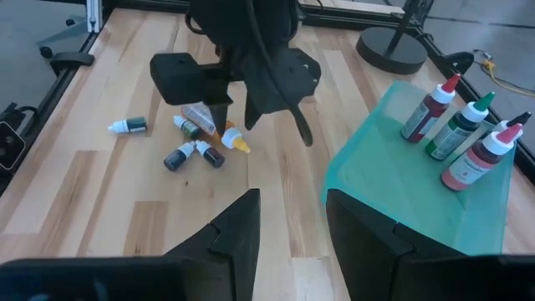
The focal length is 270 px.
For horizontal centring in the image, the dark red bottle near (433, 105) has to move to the left.
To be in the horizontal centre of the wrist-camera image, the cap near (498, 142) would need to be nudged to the left.
